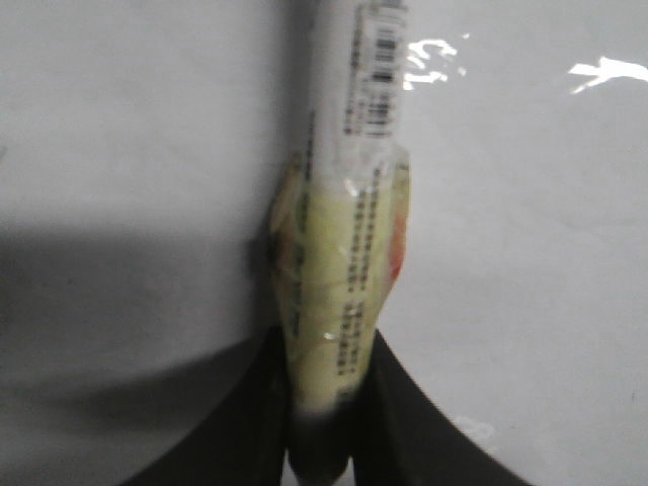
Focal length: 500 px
The photo places the marker at pixel (349, 233) at a depth of 7.8 centimetres.
Of the spot at pixel (165, 459) and the spot at pixel (67, 405), the camera is closer to the spot at pixel (165, 459).
The distance between the lens and the spot at pixel (564, 114) is 10.7 centimetres.
The camera's distance to the spot at pixel (594, 387) comes out to 13.8 centimetres.
The z-distance from the camera to the spot at pixel (297, 297) is 8.5 centimetres.
